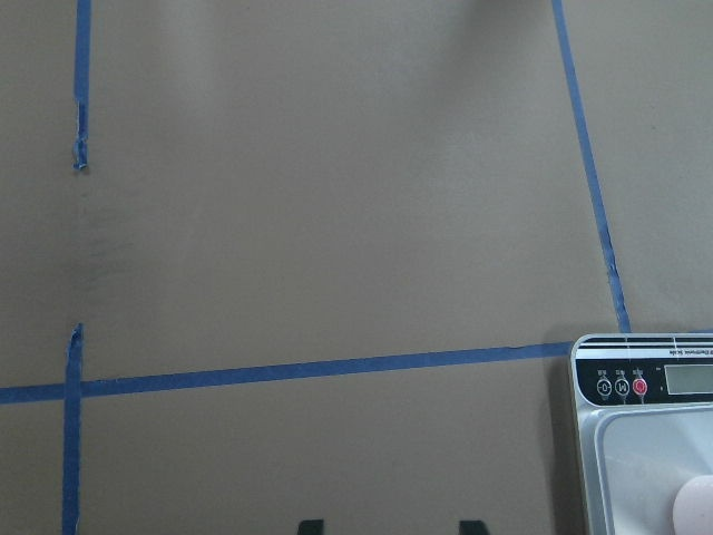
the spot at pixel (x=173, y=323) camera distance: 13.6 in.
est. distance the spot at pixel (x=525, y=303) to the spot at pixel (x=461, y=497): 5.9 in.
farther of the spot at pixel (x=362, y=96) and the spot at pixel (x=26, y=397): The spot at pixel (x=362, y=96).
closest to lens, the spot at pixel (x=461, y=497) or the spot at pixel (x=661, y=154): The spot at pixel (x=461, y=497).
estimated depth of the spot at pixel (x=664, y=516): 13.6 in.
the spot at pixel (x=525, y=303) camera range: 15.7 in.
